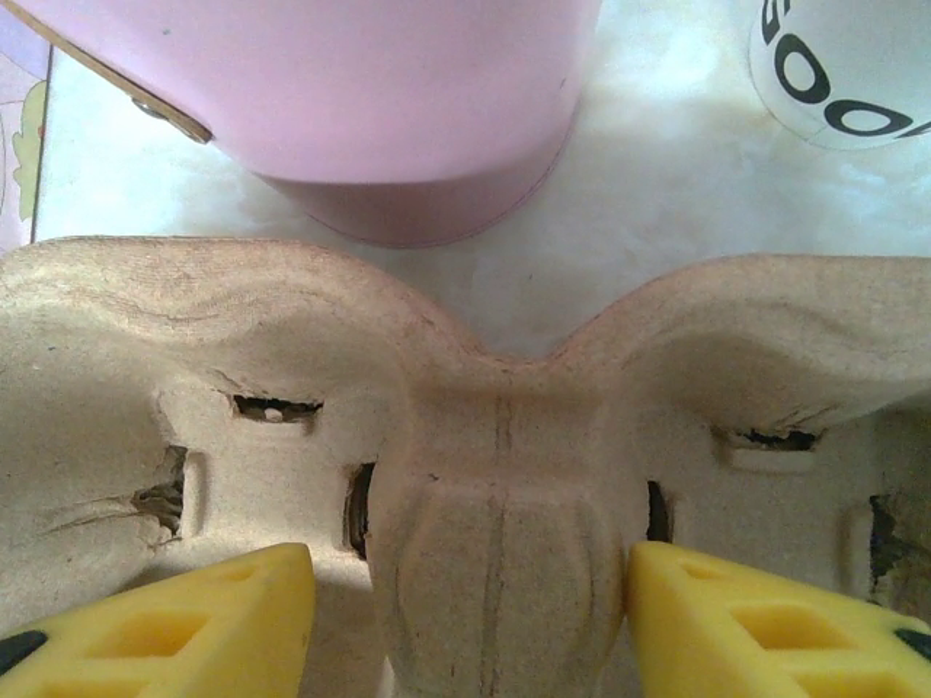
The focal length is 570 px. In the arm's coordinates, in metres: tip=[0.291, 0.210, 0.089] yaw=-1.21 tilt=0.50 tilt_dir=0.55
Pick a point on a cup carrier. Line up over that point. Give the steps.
Cup carrier: pixel (175, 335)
Where the gripper would land: (469, 571)
Error right in the image ≈ -0.048 m
Error up in the image ≈ 0.038 m
Image right, in the arm's axes = (cos(yaw), sin(yaw)) = (cos(-1.21), sin(-1.21)) = (0.353, -0.936)
Image up, in the arm's axes = (-sin(yaw), cos(yaw)) = (0.936, 0.353)
Move = error right × image right + error up × image up = -0.048 × (0.353, -0.936) + 0.038 × (0.936, 0.353) = (0.019, 0.058) m
Target = tip + move = (0.291, 0.210) + (0.019, 0.058) = (0.310, 0.268) m
Length of the move = √(0.019² + 0.058²) = 0.061 m
Lined up before the move (within 0.02 m)? 0.061 ≥ 0.02, so no
